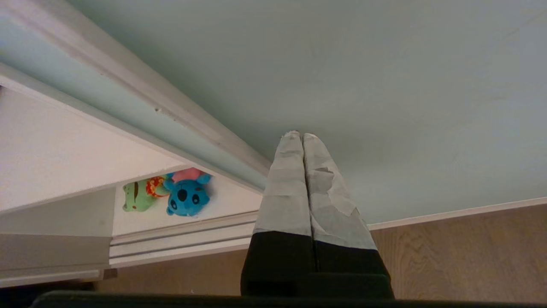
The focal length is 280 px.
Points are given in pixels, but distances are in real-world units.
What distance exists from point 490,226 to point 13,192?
111.3cm

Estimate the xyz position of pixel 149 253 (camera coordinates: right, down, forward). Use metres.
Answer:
(-0.435, 0.334, 0.942)

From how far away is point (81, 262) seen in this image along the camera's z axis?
895 millimetres

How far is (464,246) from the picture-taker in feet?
2.44

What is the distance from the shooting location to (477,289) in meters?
0.71

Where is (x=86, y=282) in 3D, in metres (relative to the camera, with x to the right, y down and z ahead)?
(-0.734, 0.490, 1.054)

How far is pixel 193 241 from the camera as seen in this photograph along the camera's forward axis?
0.91m

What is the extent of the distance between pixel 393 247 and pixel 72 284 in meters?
1.14

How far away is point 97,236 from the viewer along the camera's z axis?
955mm

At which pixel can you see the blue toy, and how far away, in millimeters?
(187, 195), 858 millimeters

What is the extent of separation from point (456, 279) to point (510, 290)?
0.393ft

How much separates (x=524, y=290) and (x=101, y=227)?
1.28m

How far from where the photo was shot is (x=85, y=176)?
0.46 meters

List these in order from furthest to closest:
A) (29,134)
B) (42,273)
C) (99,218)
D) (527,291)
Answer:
(99,218)
(42,273)
(527,291)
(29,134)

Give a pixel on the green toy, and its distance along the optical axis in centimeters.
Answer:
[139, 196], 91.3 centimeters

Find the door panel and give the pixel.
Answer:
(363,77)

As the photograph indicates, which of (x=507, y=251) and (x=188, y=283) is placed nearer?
(x=507, y=251)

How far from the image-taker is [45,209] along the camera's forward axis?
2.636 ft

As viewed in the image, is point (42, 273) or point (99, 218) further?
point (99, 218)

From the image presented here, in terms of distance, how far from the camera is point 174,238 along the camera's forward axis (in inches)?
36.52
